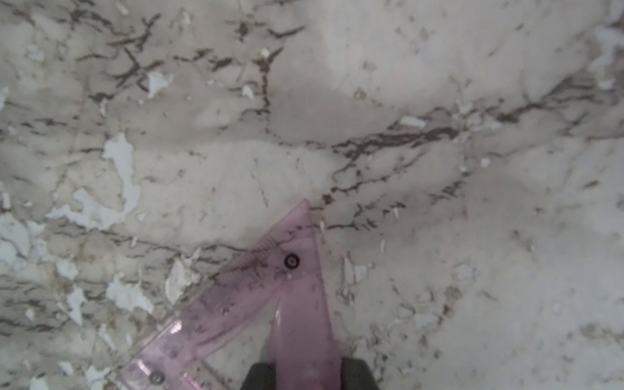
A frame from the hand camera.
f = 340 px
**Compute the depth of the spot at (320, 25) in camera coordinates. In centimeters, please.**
~8.0 centimeters

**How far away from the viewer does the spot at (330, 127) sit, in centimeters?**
~8.5 centimeters

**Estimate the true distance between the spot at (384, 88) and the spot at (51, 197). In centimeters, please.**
~9.0 centimeters

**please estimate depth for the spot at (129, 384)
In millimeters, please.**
~97 millimeters

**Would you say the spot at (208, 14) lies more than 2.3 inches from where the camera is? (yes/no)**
Yes

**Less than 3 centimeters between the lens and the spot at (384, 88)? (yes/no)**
No

